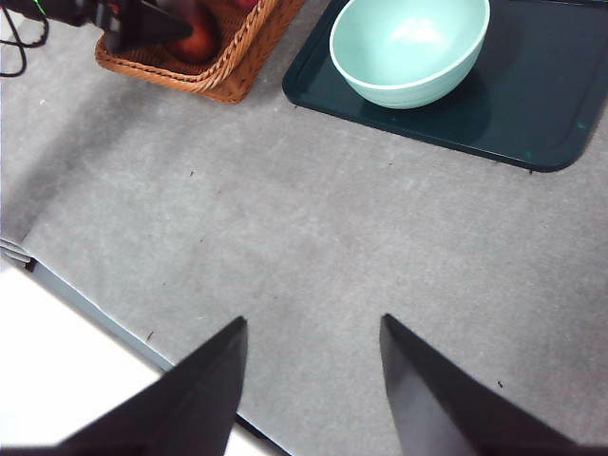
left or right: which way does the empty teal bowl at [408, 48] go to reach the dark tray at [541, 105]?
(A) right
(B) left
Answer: (A)
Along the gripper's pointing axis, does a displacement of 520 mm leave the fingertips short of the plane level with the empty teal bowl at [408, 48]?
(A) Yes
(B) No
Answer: (B)
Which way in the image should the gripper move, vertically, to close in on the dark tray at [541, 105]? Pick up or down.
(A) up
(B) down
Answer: (A)
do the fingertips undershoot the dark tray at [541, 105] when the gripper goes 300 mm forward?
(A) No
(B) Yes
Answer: (A)
